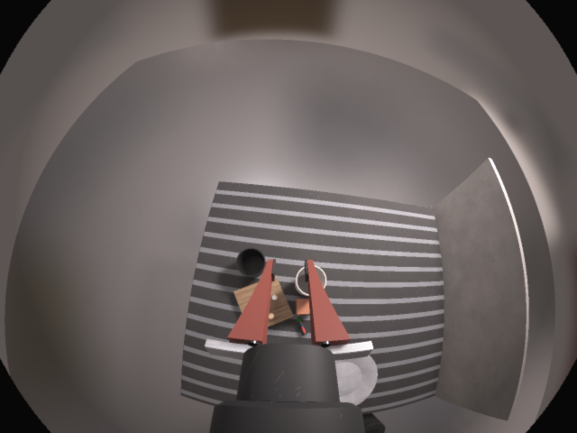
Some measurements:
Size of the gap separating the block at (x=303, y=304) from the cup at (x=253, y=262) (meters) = 0.11
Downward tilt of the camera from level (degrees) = 65
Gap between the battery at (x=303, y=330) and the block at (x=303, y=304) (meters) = 0.01
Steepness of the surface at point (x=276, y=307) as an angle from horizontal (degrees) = 0
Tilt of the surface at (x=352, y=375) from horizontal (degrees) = 0
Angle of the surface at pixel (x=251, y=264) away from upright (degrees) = 90
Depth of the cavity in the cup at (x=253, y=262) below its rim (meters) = 0.06
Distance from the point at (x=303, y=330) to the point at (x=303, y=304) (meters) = 0.08
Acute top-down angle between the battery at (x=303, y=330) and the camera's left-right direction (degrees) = 72
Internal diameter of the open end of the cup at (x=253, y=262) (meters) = 0.07
